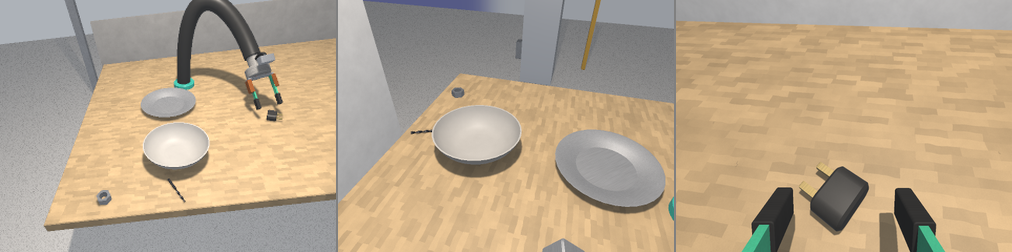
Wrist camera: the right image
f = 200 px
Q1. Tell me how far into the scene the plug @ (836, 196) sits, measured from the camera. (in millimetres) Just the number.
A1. 153

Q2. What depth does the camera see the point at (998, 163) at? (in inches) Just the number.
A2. 7.4

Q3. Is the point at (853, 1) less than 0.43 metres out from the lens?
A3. Nope.

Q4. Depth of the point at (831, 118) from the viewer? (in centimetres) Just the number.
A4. 23.1

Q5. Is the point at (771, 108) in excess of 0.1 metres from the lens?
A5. Yep.

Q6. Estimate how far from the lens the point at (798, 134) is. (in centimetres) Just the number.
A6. 22.0

